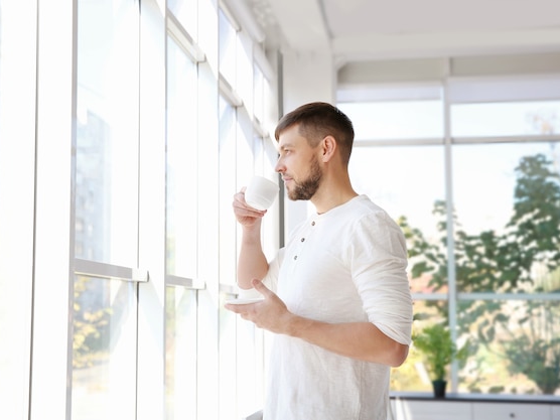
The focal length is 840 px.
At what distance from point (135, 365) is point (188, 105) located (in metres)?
1.27

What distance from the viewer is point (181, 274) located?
351 centimetres

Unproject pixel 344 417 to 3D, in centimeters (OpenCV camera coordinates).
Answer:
(14, 45, 183)

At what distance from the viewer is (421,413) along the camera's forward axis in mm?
6418

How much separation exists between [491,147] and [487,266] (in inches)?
40.9

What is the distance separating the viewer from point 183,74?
3.64 m

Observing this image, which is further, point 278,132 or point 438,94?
point 438,94

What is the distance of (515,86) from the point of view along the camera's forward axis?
7293 millimetres

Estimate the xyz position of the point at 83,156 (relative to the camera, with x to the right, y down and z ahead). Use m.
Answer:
(-0.54, -0.15, 2.32)

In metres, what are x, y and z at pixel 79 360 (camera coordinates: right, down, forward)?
(-0.55, 0.41, 2.29)

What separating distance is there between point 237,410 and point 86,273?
2.53 meters

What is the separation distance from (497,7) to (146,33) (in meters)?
3.43

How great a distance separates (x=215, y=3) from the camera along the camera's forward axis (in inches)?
157

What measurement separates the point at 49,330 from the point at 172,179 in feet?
4.96

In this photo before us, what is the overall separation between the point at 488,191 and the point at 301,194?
5.59 meters

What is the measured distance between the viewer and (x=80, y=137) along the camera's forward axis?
230 centimetres

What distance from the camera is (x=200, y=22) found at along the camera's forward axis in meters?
3.91

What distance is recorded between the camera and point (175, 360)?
11.2 feet

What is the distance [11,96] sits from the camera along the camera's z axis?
1.87 metres

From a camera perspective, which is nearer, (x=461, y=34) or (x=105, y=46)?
(x=105, y=46)

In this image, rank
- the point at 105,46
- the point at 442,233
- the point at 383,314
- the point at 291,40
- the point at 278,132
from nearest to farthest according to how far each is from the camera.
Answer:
the point at 383,314
the point at 278,132
the point at 105,46
the point at 291,40
the point at 442,233

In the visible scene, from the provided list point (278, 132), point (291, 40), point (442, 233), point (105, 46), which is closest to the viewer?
point (278, 132)
